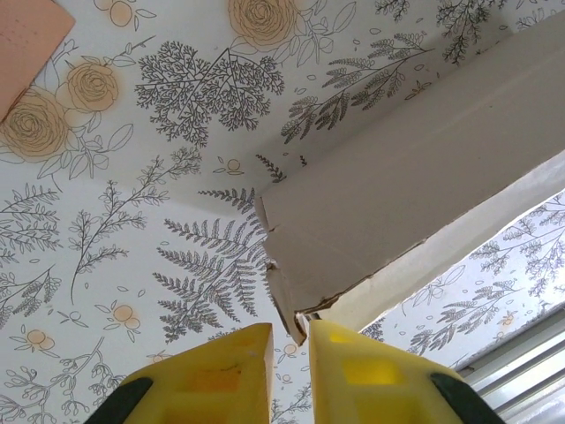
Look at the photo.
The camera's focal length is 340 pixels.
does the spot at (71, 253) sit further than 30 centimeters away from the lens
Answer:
nope
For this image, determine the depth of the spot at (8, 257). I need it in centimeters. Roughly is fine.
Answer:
Somewhere near 21 centimeters.
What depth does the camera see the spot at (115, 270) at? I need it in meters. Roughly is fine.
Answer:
Depth: 0.22 meters.
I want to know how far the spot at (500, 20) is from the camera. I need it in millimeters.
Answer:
It's roughly 219 millimeters from the lens.
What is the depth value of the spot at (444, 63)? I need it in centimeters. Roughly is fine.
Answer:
It's about 22 centimeters away.
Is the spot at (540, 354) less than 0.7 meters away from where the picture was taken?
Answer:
yep
